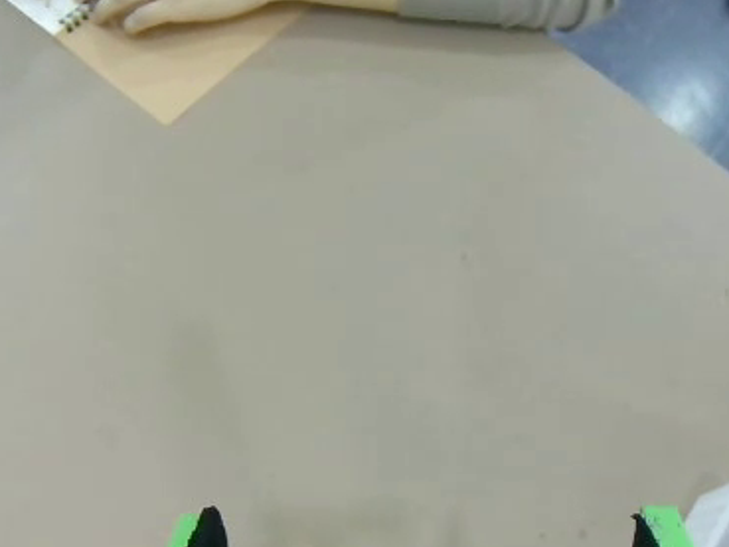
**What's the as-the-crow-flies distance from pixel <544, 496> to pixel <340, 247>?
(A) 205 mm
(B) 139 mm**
(A)

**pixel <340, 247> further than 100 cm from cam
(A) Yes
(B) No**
(B)

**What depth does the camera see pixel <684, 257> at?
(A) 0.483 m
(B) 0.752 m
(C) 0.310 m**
(A)

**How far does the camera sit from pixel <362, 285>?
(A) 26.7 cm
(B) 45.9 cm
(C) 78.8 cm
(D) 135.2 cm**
(B)

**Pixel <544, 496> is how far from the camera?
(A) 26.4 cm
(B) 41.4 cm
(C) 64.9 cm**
(B)

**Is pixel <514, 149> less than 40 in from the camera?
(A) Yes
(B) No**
(A)

